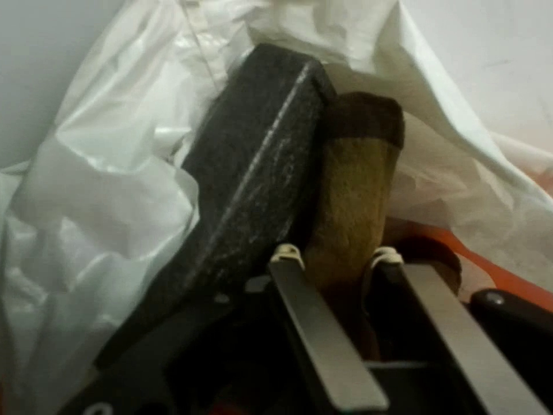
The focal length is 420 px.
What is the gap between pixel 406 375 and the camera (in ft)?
0.306

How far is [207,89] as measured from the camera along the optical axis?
0.522 feet

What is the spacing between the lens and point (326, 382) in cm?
7.8

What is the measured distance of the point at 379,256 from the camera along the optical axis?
148mm

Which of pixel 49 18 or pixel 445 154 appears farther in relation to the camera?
pixel 49 18

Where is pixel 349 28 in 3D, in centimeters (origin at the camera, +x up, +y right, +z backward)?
(6.0, 2.5, -14.4)

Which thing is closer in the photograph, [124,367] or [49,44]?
[124,367]

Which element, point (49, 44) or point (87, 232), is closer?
point (87, 232)

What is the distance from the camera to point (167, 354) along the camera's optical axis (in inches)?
3.60

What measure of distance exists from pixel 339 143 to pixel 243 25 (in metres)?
0.059

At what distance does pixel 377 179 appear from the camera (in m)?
0.139

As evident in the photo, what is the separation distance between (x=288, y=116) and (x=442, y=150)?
5.8cm

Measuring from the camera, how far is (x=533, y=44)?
162 mm

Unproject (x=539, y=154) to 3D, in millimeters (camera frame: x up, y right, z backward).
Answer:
(21, 102, -171)

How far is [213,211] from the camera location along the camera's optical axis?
0.445 ft

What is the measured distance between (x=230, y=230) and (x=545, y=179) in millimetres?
126

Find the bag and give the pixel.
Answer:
(95, 196)

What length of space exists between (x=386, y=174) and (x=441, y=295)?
4.4 centimetres

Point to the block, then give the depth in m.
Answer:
(250, 173), 0.137 m
